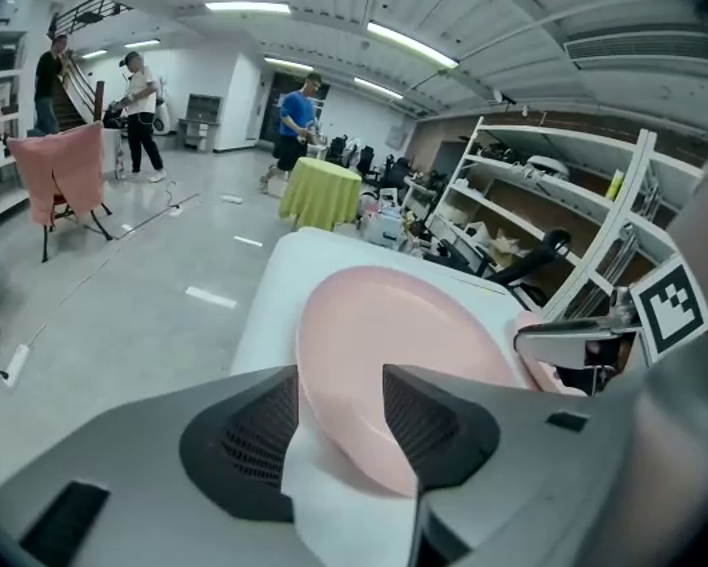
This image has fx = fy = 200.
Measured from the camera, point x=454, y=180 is 234cm away.
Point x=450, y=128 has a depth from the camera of 357cm.
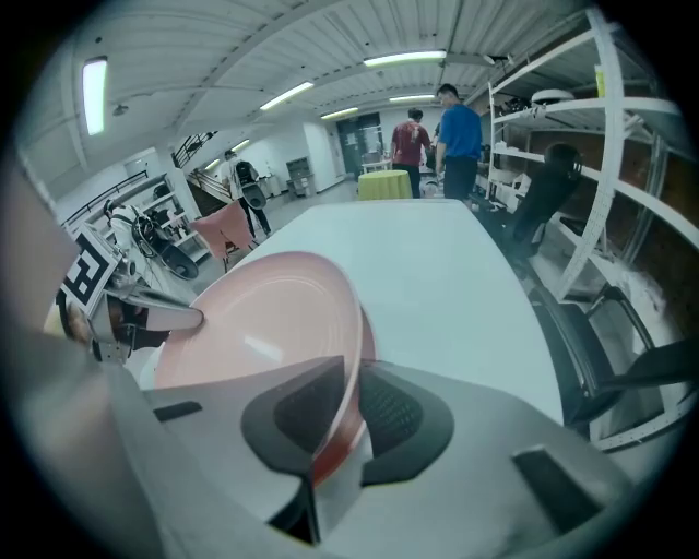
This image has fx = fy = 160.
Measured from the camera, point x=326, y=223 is 50cm away.
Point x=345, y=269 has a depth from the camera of 30cm.
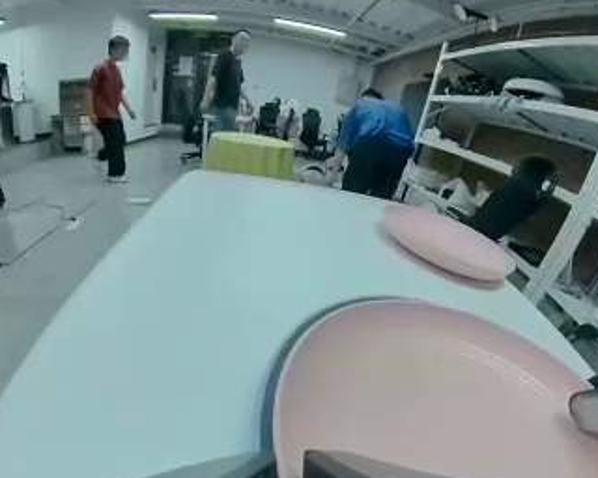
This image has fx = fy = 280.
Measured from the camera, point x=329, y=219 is 50cm away.
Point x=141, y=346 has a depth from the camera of 18cm.
